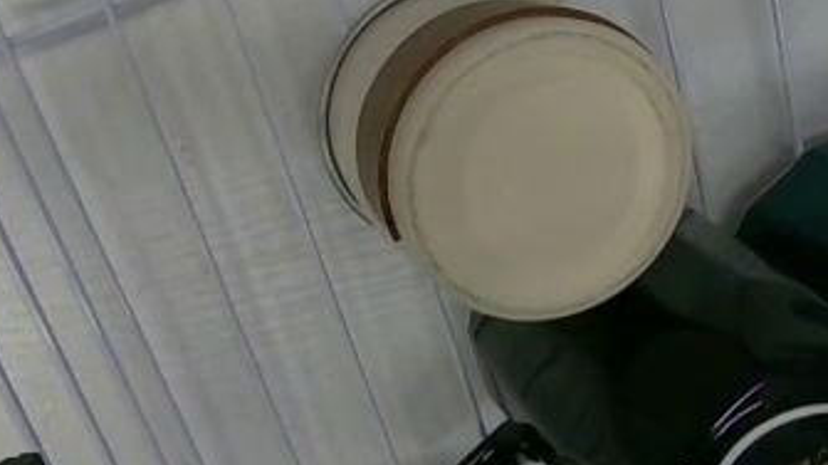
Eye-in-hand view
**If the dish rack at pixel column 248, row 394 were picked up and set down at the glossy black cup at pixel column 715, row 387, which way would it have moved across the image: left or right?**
right

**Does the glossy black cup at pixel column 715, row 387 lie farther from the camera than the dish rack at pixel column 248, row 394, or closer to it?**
closer

